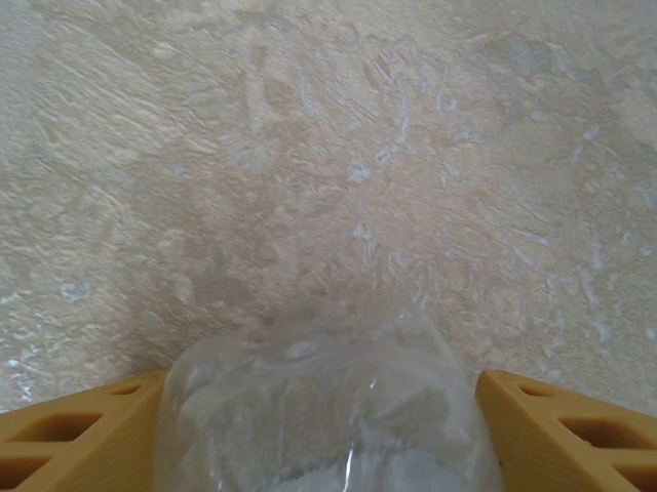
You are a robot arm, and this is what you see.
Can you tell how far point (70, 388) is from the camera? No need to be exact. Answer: 9 centimeters
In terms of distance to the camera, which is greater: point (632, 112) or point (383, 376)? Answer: point (632, 112)
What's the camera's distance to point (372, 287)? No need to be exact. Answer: 11 centimeters
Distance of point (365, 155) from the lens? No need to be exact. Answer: 10 centimeters
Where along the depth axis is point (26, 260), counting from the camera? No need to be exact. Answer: 9 centimeters
